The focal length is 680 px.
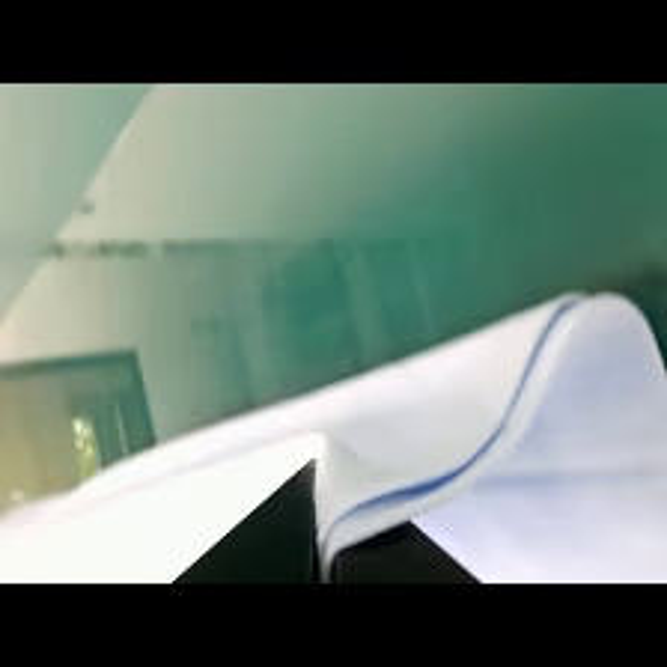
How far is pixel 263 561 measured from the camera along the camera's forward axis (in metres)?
0.133

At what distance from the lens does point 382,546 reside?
0.451ft

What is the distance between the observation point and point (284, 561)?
0.135m
